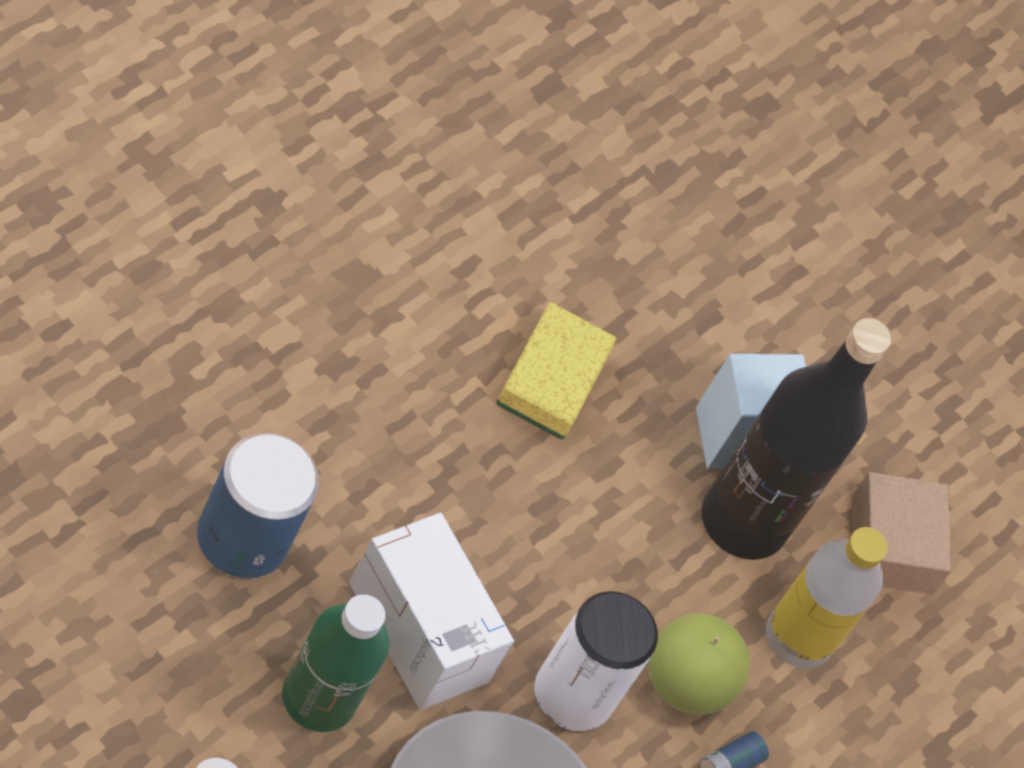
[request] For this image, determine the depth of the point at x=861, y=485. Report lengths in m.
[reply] 3.35
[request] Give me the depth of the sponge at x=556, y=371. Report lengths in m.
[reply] 3.32
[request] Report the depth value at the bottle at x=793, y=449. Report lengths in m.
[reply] 3.17
